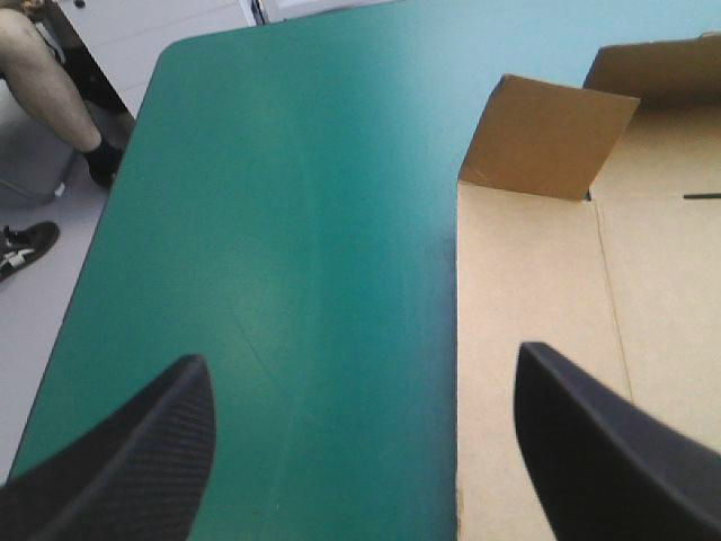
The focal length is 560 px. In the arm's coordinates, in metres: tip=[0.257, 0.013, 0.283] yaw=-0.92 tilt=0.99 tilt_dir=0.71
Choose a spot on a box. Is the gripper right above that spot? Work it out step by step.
Box: at (602, 271)
Going straight down, the gripper lands at: (401, 540)
Offset right in the image ≈ 0.139 m
Offset up in the image ≈ 0.148 m
Image right, in the arm's axes = (cos(yaw), sin(yaw)) = (cos(-0.92), sin(-0.92)) = (0.606, -0.796)
Image up, in the arm's axes = (-sin(yaw), cos(yaw)) = (0.796, 0.606)
Move = offset right · image right + offset up · image up = 0.139 · (0.606, -0.796) + 0.148 · (0.796, 0.606) = (0.202, -0.021) m
Target = tip + move = (0.257, 0.013) + (0.202, -0.021) = (0.459, -0.008) m
Length of the move = √(0.202² + (-0.021)²) = 0.203 m
Lined up (within 0.02 m)? 0.203 ≥ 0.02, so no
